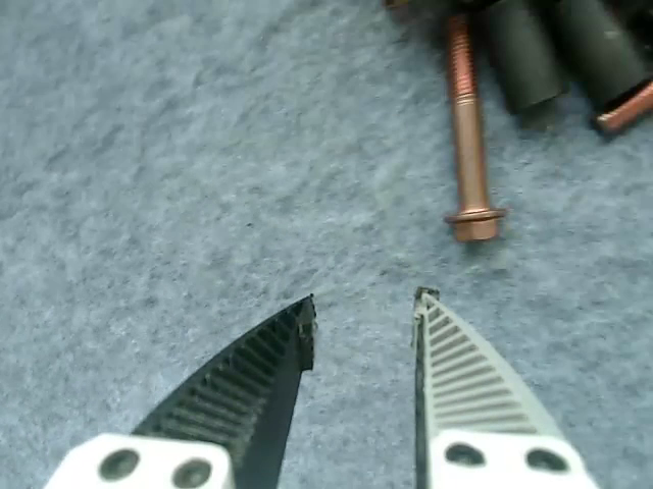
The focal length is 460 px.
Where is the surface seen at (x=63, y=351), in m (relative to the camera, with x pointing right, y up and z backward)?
(-0.113, -0.046, -0.199)

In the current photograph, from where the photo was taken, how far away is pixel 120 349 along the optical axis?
19.4 centimetres

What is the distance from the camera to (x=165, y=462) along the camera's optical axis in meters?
0.07

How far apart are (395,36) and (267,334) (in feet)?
0.36

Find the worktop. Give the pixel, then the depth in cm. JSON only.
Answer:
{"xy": [154, 152], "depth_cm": 17.9}

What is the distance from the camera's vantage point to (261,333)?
0.371 feet

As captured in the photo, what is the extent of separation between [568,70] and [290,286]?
12.0cm

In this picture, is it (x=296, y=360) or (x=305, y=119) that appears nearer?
(x=296, y=360)

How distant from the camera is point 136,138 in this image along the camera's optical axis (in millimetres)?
180

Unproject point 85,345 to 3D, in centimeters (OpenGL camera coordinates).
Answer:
(-10.3, -4.3, -19.7)

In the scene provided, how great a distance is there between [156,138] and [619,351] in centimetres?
18.5

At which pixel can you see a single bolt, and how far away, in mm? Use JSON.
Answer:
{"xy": [467, 131], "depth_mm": 152}

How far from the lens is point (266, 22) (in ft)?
0.55

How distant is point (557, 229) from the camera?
0.514ft

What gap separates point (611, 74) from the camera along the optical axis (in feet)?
0.45

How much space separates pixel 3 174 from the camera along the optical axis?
0.19m

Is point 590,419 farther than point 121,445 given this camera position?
Yes

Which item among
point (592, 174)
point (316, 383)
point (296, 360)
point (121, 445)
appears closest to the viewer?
point (121, 445)
